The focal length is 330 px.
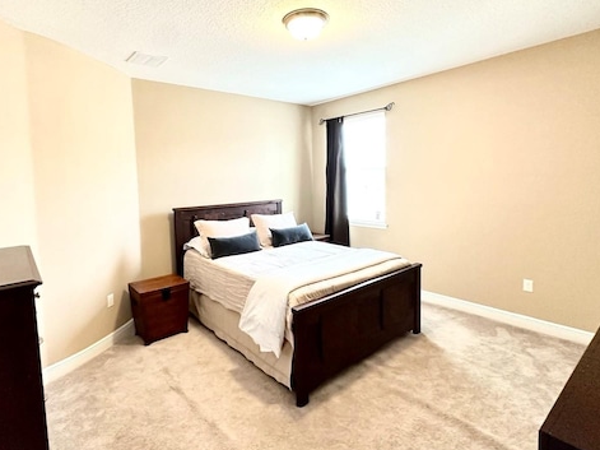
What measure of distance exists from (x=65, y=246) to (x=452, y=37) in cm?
349

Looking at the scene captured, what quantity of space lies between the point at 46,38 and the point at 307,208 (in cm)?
377

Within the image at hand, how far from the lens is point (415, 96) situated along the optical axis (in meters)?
3.87

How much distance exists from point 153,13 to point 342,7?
1.22 meters

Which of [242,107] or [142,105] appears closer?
[142,105]

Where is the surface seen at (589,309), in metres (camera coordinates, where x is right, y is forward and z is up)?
(2.39, 3.09, -0.68)

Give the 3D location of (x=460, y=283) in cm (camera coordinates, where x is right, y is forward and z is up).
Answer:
(169, 380, -60)

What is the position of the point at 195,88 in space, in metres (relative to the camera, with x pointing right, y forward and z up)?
(-1.23, 3.68, 1.60)

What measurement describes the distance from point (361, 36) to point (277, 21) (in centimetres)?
73

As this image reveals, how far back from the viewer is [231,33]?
2.38 m

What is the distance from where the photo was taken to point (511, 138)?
3.30 metres

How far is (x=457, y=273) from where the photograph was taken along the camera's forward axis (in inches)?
150

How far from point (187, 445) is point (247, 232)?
2.16 meters

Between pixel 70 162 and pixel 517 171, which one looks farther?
pixel 517 171

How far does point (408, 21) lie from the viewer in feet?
7.75

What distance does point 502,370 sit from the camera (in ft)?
8.83

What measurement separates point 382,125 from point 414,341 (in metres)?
2.54

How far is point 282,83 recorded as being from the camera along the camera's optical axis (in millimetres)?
3748

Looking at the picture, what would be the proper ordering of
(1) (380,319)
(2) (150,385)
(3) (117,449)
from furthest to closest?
(1) (380,319) > (2) (150,385) > (3) (117,449)

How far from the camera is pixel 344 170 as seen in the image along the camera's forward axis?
15.2 feet

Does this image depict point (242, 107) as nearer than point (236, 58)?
No

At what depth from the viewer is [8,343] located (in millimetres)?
1016

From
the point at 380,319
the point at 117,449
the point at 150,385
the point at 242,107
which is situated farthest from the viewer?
the point at 242,107
